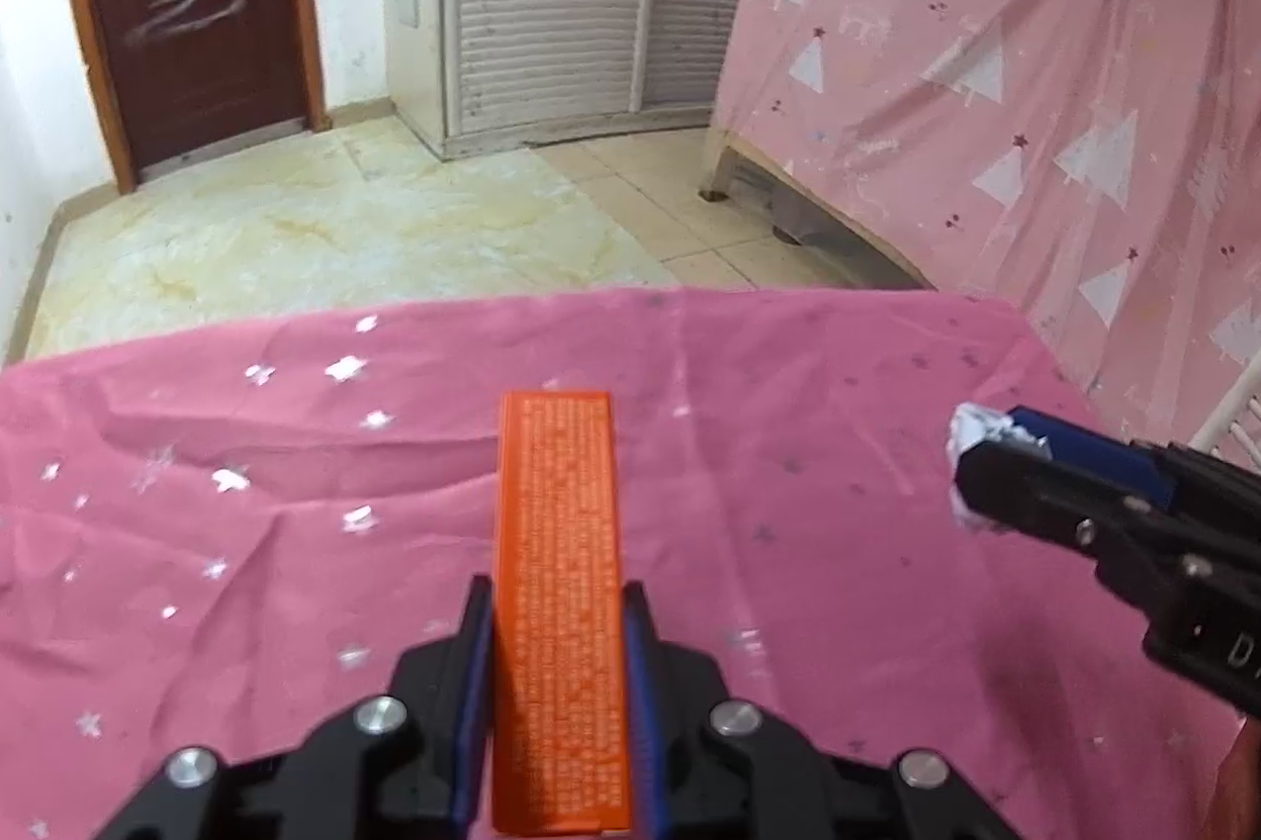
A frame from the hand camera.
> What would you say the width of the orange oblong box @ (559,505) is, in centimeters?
about 2.2 cm
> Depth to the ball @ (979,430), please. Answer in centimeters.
about 13.1 cm
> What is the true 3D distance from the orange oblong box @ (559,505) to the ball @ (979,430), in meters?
about 0.108 m
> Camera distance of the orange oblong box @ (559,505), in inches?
about 4.6 in
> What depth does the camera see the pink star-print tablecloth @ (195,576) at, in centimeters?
about 17.4 cm
